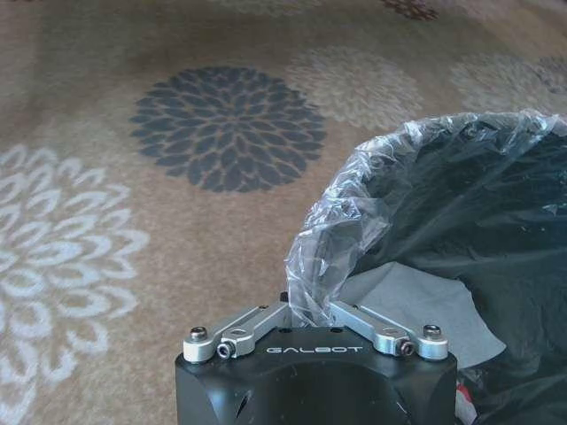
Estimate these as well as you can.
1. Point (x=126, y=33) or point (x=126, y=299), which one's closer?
point (x=126, y=299)
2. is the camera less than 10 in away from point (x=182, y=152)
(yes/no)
No
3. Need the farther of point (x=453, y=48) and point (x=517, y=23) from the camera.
point (x=517, y=23)
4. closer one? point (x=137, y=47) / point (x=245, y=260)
point (x=245, y=260)
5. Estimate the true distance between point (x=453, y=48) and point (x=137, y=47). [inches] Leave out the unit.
34.7
